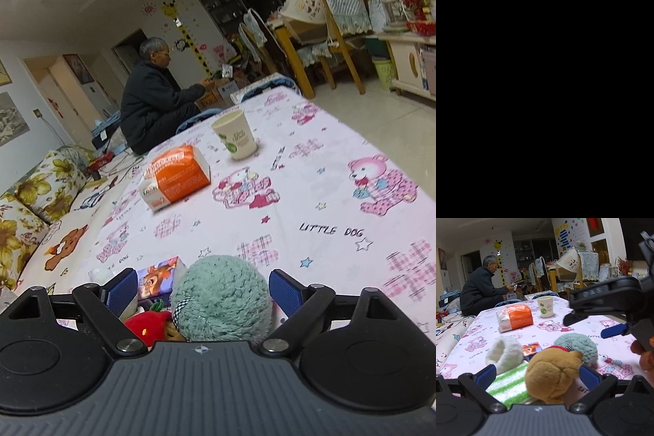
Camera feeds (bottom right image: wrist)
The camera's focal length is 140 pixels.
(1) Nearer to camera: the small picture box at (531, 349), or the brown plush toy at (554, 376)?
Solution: the brown plush toy
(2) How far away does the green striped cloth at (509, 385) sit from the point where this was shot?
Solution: 17.0 cm
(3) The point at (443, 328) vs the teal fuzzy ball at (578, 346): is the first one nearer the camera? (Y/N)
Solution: N
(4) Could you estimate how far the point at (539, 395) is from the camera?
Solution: 13.4 cm
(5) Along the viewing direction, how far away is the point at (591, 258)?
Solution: 148.8 cm
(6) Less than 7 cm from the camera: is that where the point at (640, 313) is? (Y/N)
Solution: N
